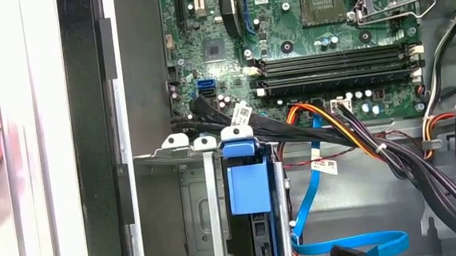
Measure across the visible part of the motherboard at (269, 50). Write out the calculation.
Real size ≈ 23.9 cm
Opposite edges: (166, 50), (422, 50)
Size in the image = 422 - 166 = 256 px
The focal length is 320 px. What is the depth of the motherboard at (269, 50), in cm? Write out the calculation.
Depth = focal length * real size / size in the image = 320 * 23.9 / 256 = 29.9 cm
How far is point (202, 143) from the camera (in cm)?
17.1
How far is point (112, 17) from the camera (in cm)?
16.2
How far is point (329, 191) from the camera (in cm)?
32.4
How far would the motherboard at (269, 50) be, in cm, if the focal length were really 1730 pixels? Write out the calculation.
Depth = focal length * real size / size in the image = 1730 * 23.9 / 256 = 161.5 cm
